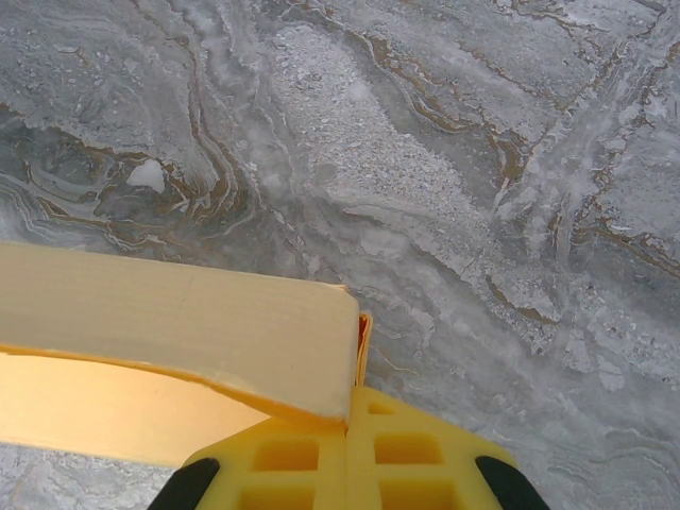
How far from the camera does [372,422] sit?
2.97 inches

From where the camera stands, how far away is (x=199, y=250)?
21.5cm

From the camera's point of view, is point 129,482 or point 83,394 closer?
point 83,394

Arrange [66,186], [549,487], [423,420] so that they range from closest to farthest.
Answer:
[423,420], [549,487], [66,186]

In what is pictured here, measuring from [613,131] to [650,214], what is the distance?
51 millimetres

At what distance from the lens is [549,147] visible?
22.9 centimetres

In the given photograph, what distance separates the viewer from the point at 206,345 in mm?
83

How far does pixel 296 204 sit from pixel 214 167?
0.051 metres

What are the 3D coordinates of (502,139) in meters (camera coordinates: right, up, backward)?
(0.090, 0.065, -0.231)

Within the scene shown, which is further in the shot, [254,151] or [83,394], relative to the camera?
[254,151]

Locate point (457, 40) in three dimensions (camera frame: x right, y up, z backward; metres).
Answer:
(0.070, 0.130, -0.249)

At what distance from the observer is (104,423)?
0.303ft

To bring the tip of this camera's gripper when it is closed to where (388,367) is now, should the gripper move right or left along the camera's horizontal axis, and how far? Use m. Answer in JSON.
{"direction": "right", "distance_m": 0.021}

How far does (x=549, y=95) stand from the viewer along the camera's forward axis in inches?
9.39

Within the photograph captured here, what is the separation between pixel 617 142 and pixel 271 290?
0.743ft

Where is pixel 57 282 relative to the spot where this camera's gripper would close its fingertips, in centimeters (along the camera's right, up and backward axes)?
(-6.6, 2.9, 0.0)

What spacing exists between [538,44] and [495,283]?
153 millimetres

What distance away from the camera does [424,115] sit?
23.6 cm

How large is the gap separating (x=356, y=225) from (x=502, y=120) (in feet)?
0.343

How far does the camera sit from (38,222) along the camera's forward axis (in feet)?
0.722

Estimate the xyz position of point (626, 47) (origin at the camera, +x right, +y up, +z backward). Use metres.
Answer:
(0.171, 0.125, -0.247)

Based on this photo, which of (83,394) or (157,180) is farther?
(157,180)

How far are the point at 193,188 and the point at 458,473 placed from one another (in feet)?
0.667

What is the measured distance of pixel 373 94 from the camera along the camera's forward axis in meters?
0.240

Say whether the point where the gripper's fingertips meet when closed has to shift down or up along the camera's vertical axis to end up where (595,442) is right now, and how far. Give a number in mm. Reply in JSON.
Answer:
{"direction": "down", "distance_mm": 50}

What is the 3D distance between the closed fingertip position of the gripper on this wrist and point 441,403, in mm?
115

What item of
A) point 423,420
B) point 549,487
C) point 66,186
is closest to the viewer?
point 423,420
